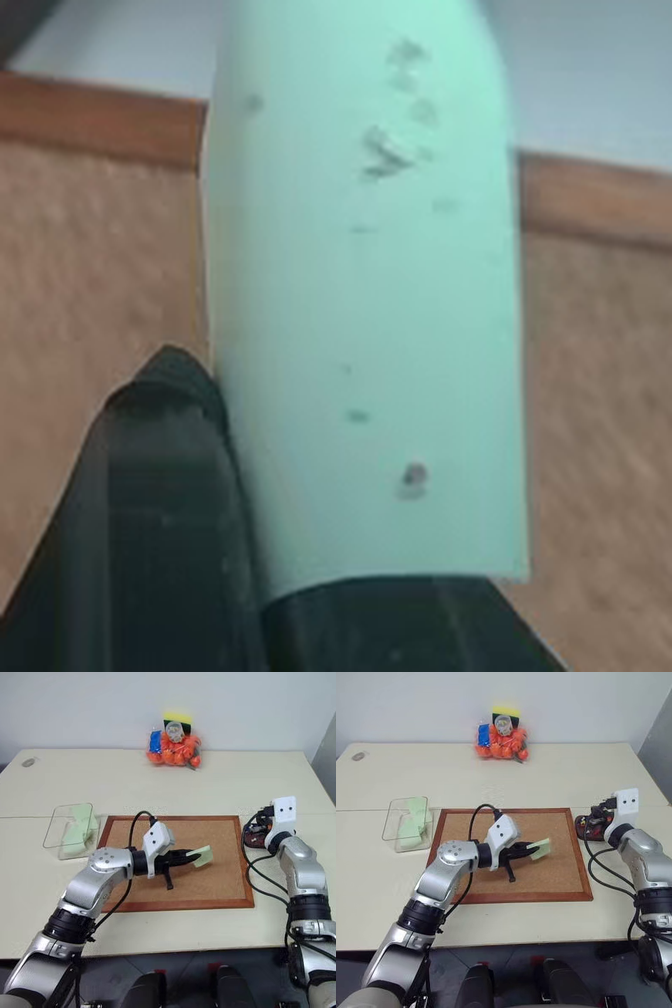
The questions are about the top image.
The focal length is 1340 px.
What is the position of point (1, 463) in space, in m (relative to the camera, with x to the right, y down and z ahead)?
(-0.047, 0.018, 0.182)

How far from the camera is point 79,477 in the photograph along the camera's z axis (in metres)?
0.073

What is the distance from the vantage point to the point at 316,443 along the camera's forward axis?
0.245ft

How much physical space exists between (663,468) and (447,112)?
11.8 centimetres

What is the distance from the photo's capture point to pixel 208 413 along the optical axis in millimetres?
78

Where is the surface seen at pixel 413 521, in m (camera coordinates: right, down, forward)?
(0.004, 0.010, 0.073)

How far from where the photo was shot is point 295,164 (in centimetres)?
8.3

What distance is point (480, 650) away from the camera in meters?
0.068

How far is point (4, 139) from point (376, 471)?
0.580 ft

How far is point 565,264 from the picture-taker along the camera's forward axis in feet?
0.717

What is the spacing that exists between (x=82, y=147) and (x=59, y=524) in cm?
16.8

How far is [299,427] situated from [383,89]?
2.2 centimetres

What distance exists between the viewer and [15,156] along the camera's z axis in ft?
0.755

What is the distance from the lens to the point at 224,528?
0.070 m

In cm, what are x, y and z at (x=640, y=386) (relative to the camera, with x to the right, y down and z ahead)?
(4.3, 0.7, 20.1)

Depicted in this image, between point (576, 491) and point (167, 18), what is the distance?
148 millimetres

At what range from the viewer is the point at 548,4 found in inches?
11.57
